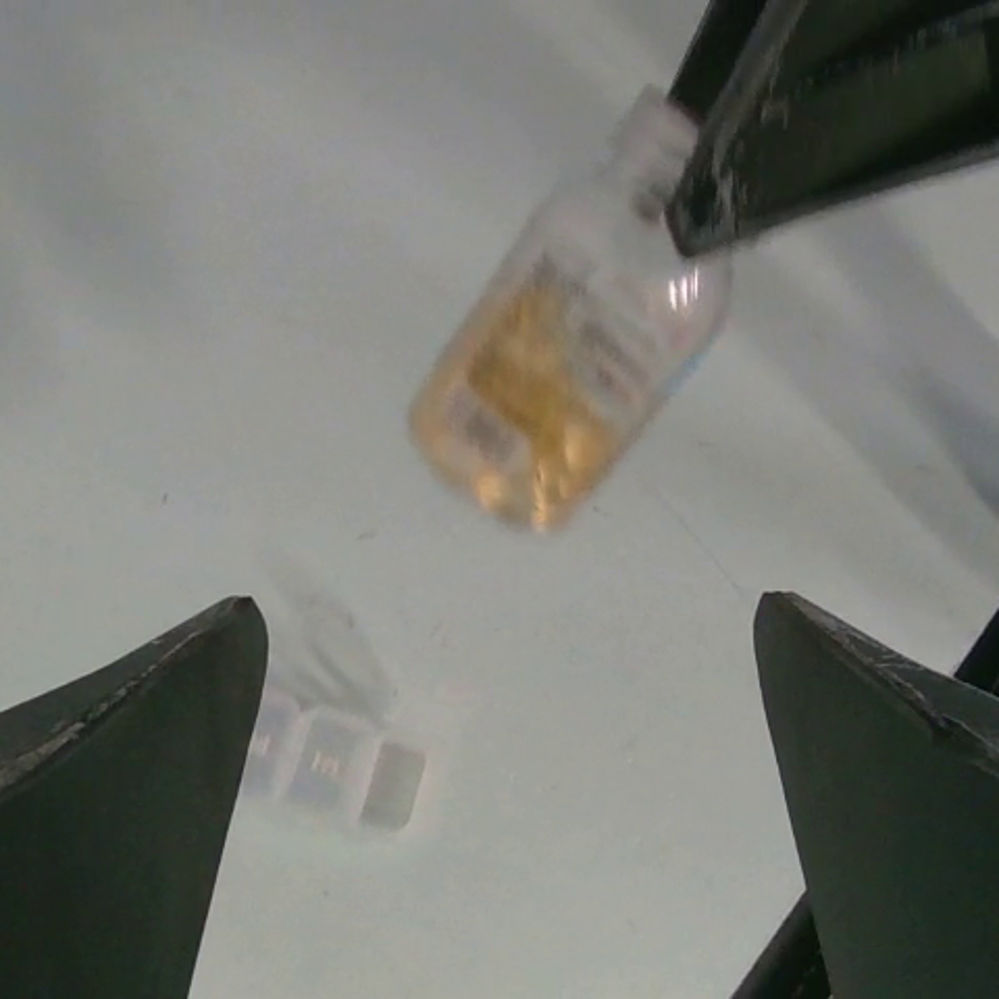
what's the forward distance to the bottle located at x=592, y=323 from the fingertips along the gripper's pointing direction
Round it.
7 cm
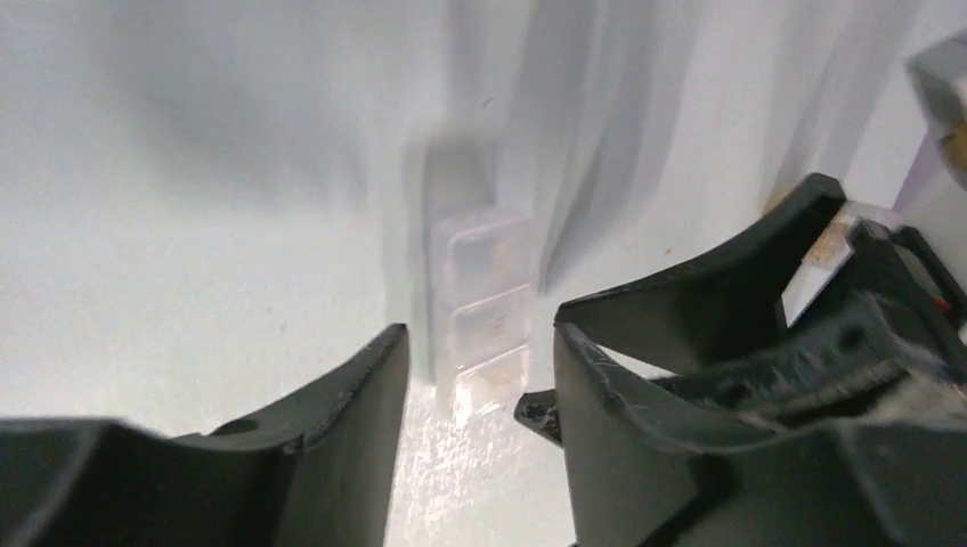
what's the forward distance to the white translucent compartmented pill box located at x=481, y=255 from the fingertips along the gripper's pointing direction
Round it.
5 cm
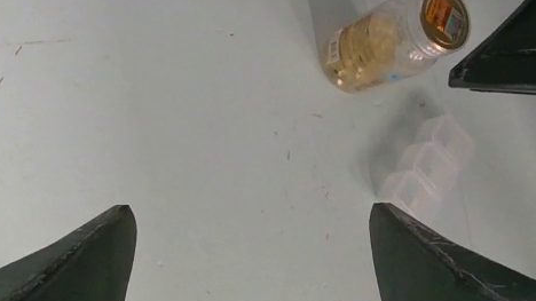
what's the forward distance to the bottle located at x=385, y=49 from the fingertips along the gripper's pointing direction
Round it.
16 cm
